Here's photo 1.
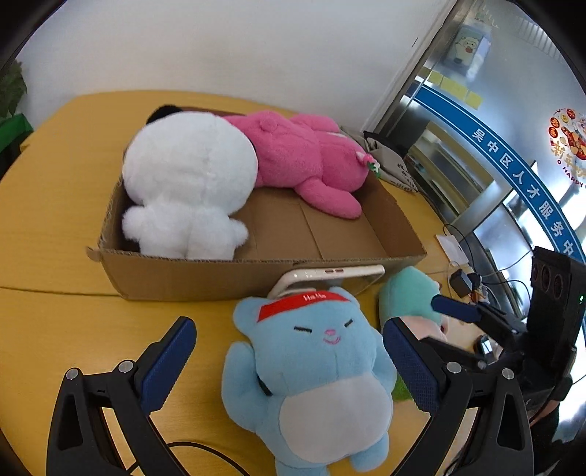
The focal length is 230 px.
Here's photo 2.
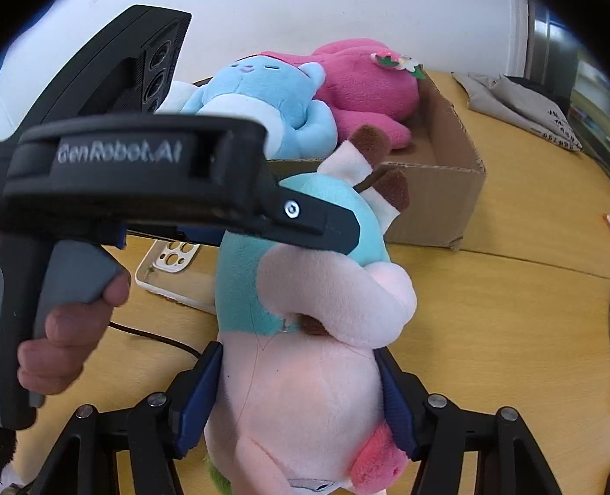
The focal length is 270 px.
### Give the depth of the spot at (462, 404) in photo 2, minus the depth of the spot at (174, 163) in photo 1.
-4.1 cm

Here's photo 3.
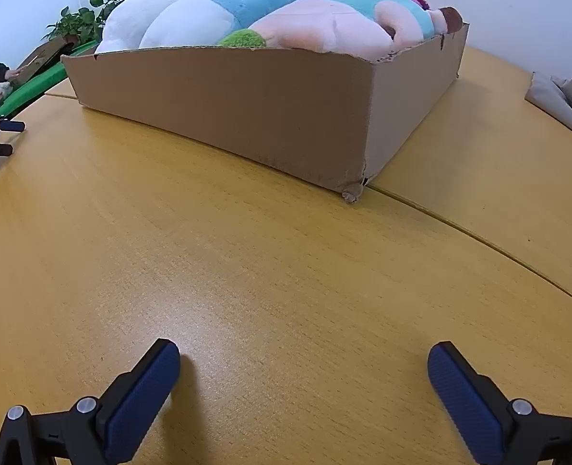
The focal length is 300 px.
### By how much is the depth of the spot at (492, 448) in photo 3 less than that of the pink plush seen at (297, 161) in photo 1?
28.3 cm

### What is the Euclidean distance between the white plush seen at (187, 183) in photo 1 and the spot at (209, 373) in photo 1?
17.9 cm

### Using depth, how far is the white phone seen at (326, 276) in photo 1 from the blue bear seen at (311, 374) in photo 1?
9.9 cm

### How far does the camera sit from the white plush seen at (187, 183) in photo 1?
17.8 cm

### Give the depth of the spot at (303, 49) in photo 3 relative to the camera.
11.9 cm

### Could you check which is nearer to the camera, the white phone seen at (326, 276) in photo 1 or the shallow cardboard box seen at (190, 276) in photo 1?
the shallow cardboard box

